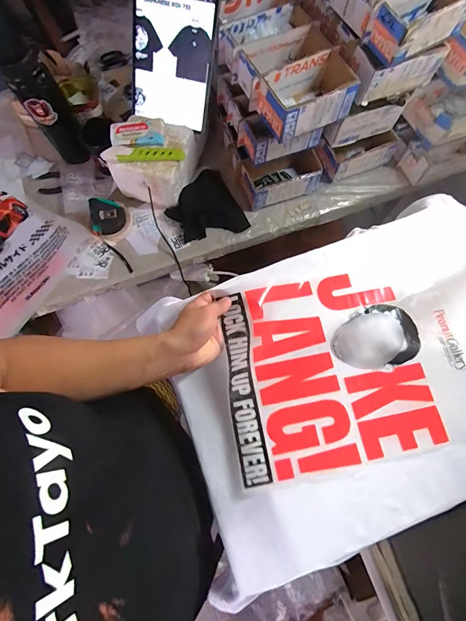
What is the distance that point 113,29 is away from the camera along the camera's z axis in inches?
37.62

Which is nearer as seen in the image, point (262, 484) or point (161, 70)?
point (262, 484)

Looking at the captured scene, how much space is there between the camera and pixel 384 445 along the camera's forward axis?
0.482 m

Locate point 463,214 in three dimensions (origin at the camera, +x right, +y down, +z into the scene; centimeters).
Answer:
(42.4, -17.9, 59.6)

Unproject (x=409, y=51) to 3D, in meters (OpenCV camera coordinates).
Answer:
(0.298, -0.436, 0.523)

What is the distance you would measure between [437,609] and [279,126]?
2.546 feet

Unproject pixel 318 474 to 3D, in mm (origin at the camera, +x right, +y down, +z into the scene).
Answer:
(117, 221, 474)

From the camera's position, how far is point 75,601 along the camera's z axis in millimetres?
223

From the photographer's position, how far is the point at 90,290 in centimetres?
68.2

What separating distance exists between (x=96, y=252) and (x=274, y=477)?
54.8 cm

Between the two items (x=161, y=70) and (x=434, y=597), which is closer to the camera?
(x=434, y=597)

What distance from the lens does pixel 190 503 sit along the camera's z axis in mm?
445

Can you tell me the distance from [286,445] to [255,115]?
57.3cm

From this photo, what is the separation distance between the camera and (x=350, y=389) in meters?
0.500

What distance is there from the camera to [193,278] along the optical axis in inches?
31.57

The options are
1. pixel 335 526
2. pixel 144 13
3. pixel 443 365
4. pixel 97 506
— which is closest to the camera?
pixel 97 506

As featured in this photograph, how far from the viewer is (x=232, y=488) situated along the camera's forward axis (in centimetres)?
47.9

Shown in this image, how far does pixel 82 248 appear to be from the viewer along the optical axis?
70.0cm

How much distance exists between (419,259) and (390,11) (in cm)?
39.2

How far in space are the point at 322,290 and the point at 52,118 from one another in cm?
61.6

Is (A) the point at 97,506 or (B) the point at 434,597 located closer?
(A) the point at 97,506

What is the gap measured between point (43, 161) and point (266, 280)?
630 millimetres

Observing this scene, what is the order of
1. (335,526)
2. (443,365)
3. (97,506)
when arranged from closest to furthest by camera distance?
1. (97,506)
2. (335,526)
3. (443,365)
